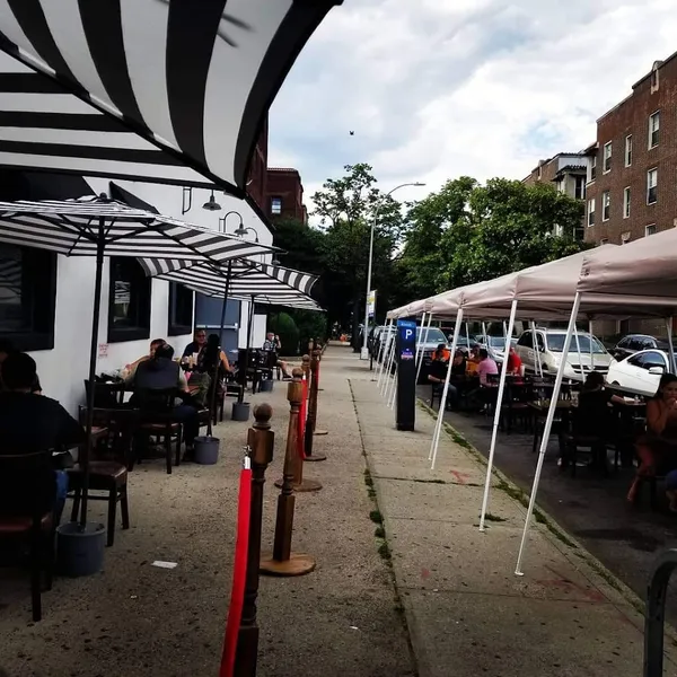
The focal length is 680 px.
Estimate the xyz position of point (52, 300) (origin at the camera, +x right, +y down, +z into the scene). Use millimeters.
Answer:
(-3138, -415, 7441)

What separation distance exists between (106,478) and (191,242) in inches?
79.2

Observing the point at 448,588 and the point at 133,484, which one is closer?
the point at 448,588

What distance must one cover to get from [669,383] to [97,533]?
5600 mm

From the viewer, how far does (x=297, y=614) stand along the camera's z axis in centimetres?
403

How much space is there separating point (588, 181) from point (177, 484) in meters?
40.7

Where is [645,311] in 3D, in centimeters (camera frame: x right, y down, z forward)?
(424, -37, 935)

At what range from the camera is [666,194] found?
31438 millimetres

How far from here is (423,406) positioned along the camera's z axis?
609 inches

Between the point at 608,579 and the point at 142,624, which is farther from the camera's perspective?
the point at 608,579

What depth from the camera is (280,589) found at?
4.37 m

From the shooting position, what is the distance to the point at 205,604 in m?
4.06

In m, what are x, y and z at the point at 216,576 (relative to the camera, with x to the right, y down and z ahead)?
(-0.81, 1.57, 4.49)

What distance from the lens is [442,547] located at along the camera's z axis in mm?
5422

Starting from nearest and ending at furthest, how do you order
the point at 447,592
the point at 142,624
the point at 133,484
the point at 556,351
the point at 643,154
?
1. the point at 142,624
2. the point at 447,592
3. the point at 133,484
4. the point at 556,351
5. the point at 643,154

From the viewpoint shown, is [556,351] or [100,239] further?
[556,351]

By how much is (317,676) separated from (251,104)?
271 centimetres

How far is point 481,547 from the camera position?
548 cm

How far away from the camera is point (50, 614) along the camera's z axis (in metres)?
3.82

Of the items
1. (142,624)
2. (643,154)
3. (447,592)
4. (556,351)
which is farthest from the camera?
(643,154)

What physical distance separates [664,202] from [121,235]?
3181cm

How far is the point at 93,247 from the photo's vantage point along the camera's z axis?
625 centimetres

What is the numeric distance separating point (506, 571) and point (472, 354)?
53.2 ft
